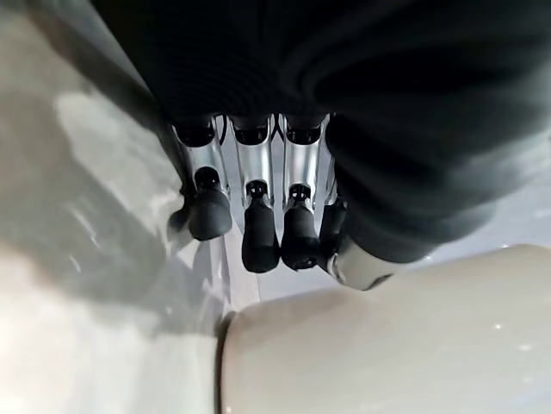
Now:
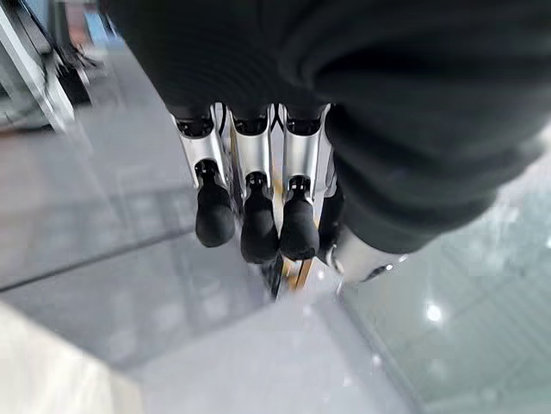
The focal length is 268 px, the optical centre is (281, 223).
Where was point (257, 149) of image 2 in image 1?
moved
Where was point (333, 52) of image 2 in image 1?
on the gripper
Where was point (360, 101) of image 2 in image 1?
on the gripper
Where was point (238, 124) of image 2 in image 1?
on the gripper
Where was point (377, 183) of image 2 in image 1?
on the gripper
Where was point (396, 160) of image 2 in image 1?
on the gripper
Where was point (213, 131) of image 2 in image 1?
on the gripper
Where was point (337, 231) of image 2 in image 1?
on the gripper
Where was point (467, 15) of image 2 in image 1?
on the gripper
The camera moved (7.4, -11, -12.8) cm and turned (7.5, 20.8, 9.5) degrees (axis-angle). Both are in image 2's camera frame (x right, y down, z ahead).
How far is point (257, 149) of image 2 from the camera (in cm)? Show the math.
Match in image 1: it moved, so can't triangulate
Estimated depth ~ 13.2 cm
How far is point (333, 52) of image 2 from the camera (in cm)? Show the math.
Match in image 1: it moves with the camera, so can't triangulate
Estimated depth ~ 5.3 cm
